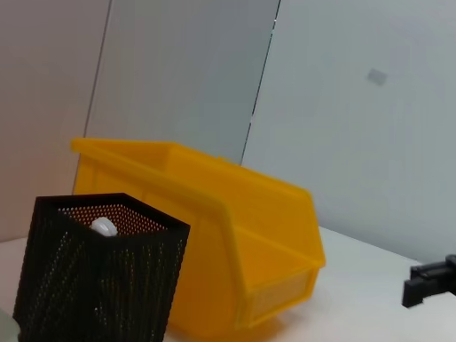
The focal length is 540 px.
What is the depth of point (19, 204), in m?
0.546
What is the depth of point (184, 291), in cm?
43.7
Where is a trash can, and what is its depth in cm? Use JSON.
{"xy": [96, 292], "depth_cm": 31.2}
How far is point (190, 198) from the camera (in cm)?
42.9
